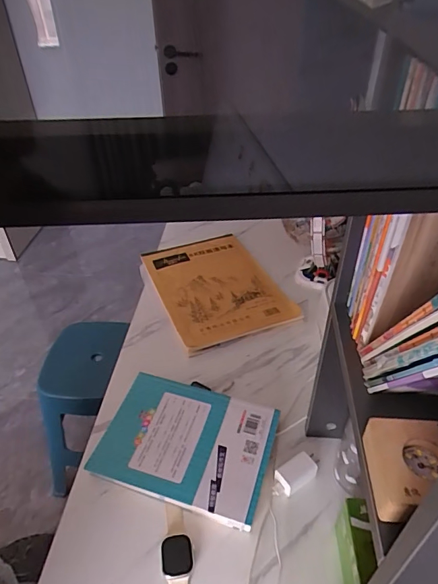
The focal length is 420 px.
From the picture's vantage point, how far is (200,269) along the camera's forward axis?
1.017 metres

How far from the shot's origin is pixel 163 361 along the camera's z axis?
31.82 inches

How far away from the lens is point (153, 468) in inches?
23.84

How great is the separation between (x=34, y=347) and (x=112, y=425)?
154.4 centimetres

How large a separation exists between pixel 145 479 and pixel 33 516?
0.975 metres

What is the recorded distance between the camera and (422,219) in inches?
12.71

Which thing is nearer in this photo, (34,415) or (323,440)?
(323,440)

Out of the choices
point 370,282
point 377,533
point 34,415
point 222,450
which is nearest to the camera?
point 377,533

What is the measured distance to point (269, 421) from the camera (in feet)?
2.162

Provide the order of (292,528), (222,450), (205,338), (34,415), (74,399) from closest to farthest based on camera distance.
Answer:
(292,528)
(222,450)
(205,338)
(74,399)
(34,415)

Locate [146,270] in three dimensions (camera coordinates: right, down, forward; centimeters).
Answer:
(-17.9, -5.3, 102.9)

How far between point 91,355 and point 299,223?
2.418 feet

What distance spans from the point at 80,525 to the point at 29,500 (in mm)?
962

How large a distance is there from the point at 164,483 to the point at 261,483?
137 millimetres

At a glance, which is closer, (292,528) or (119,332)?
(292,528)

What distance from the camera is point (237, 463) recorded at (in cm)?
61.3

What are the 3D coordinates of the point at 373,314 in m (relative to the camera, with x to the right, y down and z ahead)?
(0.145, 0.021, 0.389)

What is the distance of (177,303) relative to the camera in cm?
93.5

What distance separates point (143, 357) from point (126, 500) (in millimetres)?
285

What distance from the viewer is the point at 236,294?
0.949 meters

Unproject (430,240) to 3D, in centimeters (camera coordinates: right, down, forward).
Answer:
(17.2, -4.2, 33.8)

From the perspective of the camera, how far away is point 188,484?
586 mm

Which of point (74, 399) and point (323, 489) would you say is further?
point (74, 399)
